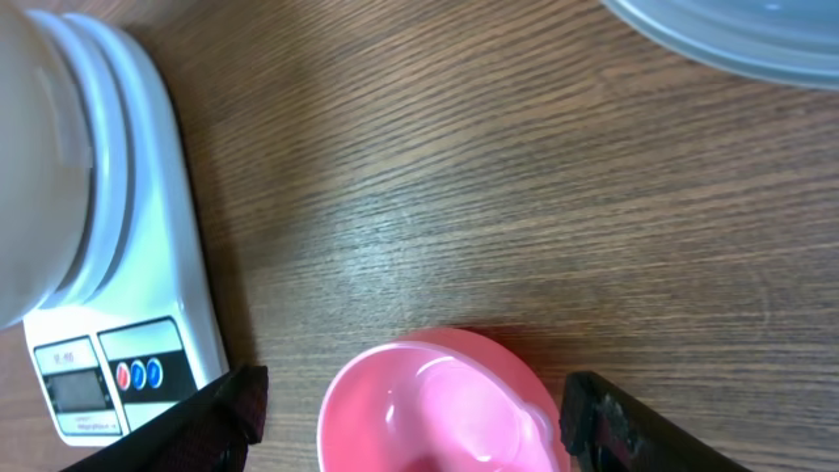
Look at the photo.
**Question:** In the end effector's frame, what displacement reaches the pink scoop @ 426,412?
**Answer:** right 0.4 cm, then down 4.4 cm, then forward 3.5 cm

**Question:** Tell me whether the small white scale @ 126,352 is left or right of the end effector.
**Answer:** left

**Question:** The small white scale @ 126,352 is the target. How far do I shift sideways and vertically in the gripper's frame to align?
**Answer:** left 13.8 cm, then down 6.3 cm

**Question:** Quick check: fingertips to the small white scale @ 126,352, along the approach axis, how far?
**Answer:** 8.7 cm

